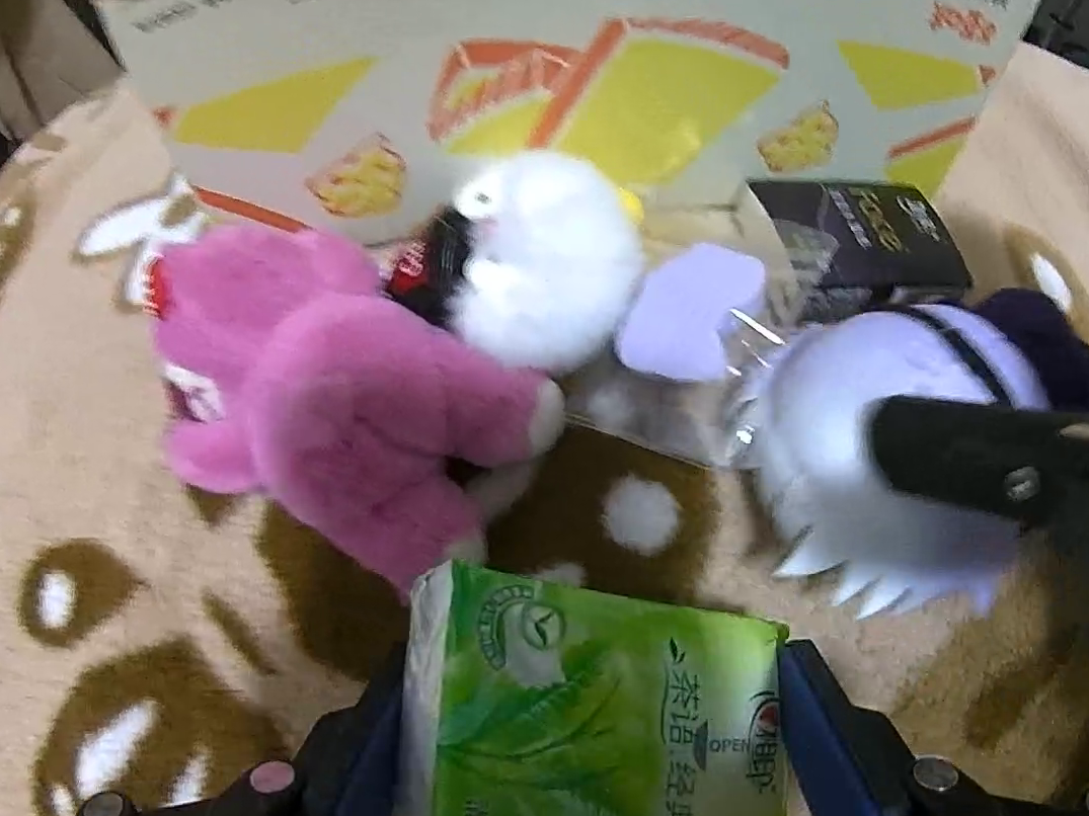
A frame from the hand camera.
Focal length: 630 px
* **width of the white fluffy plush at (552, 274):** 4.0 centimetres
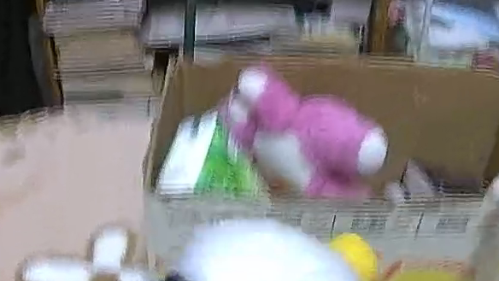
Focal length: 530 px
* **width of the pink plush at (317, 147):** 5.2 centimetres
